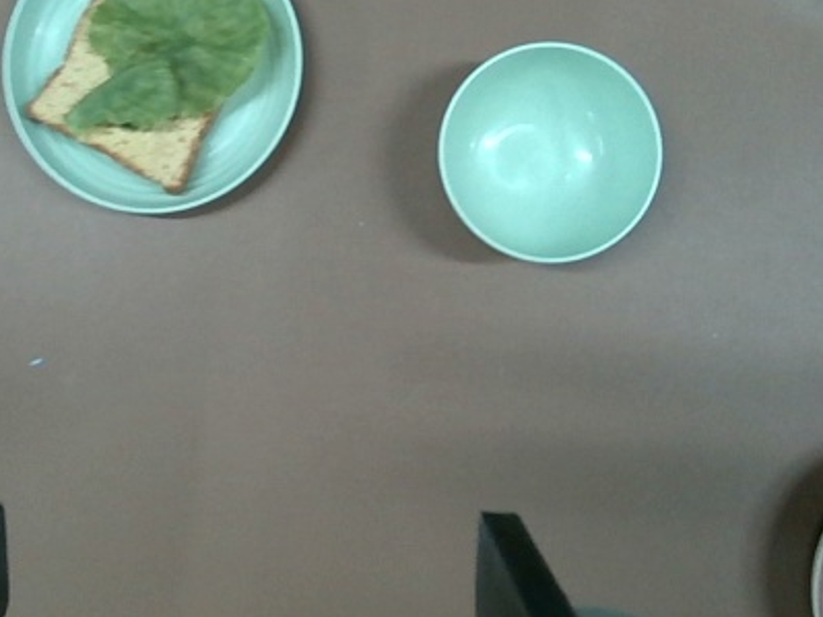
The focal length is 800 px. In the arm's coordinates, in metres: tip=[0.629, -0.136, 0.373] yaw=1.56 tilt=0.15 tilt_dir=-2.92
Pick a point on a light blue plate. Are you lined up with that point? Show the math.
Light blue plate: pixel (252, 124)
Spot straight below the gripper: (300, 377)
Offset right in the picture ≈ -0.028 m
Offset up in the picture ≈ 0.170 m
Picture right, in the arm's axes = (cos(yaw), sin(yaw)) = (cos(1.56), sin(1.56)) = (0.011, 1.000)
Picture up, in the arm's axes = (-sin(yaw), cos(yaw)) = (-1.000, 0.011)
Move = offset right × picture right + offset up × picture up = -0.028 × (0.011, 1.000) + 0.170 × (-1.000, 0.011) = (-0.170, -0.026) m
Target = tip + move = (0.629, -0.136) + (-0.170, -0.026) = (0.459, -0.162) m
Length of the move = √((-0.170)² + (-0.026)²) = 0.172 m
Lined up (within 0.02 m)? 0.172 ≥ 0.02, so no
